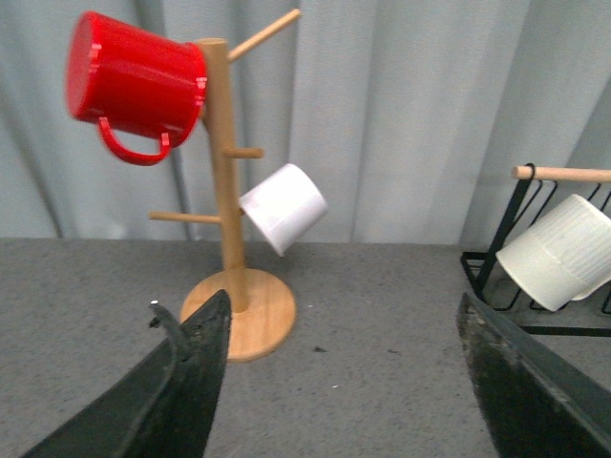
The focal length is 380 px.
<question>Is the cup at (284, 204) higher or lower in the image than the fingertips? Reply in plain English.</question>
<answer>In the image, the cup at (284, 204) appears higher than the fingertips.</answer>
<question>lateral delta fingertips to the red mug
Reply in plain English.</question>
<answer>To be in line with the red mug, the fingertips should slide 11.3 centimetres to the left.</answer>
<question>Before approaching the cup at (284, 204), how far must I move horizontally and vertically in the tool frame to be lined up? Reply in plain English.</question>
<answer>The in-plane displacement from the gripper axis to the cup at (284, 204) amounts to 2.8 centimetres to the left and 8.6 centimetres down.</answer>
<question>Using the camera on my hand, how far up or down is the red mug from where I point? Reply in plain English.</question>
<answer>Aligning the fingers with the red mug, as seen in the wrist camera, takes a vertical move of 3.3 centimetres up.</answer>
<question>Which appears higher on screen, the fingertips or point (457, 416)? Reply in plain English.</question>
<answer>In the image, the fingertips appear higher than point (457, 416).</answer>
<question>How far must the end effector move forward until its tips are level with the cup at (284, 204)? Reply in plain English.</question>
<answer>The remaining forward travel before the fingers are even with the cup at (284, 204) is 24.2 centimetres.</answer>
